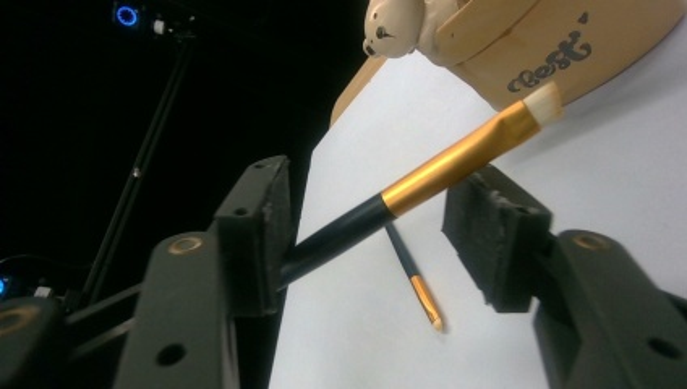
Prompt: How far from the camera would you say the brush at x=452, y=162 is, in mm? Roughly is fine.
Response: 80

Prompt: How far from the camera would you say pixel x=603, y=55 is, in mm? Roughly is fine.
Response: 133

Prompt: How far from the camera would you say pixel x=590, y=88 is, in mm? Roughly is fine.
Response: 147

Prompt: How far from the camera would you say pixel x=17, y=281 is, in mm? Roughly is fine.
Response: 877

Prompt: How far from the camera would you say pixel x=519, y=305 is, in mm? Roughly is fine.
Response: 81

Prompt: How far from the camera would you say pixel x=533, y=342 is, in mm? Roughly is fine.
Response: 148

Prompt: Of pixel x=344, y=23 and pixel x=237, y=218, which sits deeper in the scene?
Response: pixel x=344, y=23

Prompt: how far is the brush at x=452, y=162 from pixel x=17, y=281 in real life
Report lengths in mm. Roughly is fine.
Response: 1181

